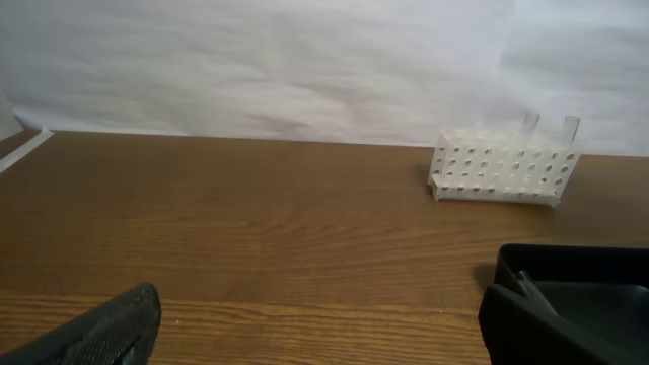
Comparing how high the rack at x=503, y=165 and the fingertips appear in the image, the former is higher.
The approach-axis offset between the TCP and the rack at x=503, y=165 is 35 centimetres.
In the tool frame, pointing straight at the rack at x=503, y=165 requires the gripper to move down.
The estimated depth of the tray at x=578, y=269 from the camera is 33 centimetres.
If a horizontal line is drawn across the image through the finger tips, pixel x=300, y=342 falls below it.
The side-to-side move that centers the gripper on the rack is 24 centimetres right.
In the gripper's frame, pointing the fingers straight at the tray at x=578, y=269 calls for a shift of 26 centimetres right and 15 centimetres down.
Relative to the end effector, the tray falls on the right.
